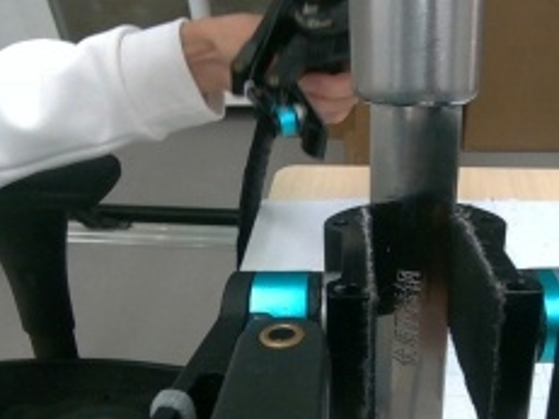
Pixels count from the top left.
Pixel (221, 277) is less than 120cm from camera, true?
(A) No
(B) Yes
(A) No

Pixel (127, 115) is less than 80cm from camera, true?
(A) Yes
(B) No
(A) Yes

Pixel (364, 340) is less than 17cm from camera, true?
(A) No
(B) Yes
(B) Yes

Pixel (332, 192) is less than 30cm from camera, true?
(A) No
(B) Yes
(A) No

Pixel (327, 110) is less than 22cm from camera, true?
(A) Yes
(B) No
(B) No

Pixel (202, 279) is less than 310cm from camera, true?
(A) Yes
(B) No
(A) Yes

